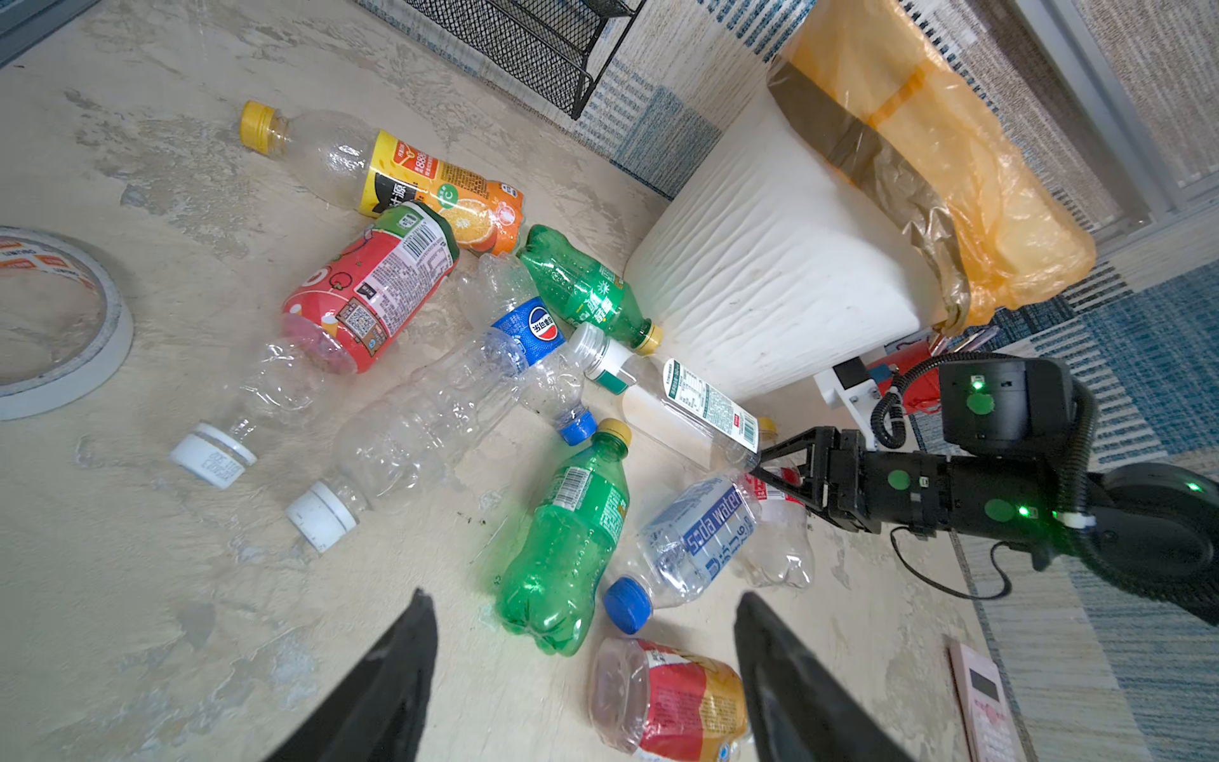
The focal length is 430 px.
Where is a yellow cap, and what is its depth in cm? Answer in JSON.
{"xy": [256, 115], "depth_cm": 29.6}
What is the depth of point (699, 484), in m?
0.384
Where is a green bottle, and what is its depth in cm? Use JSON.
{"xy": [548, 585], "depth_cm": 26.0}
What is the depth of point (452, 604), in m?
0.277
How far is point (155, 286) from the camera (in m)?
0.263
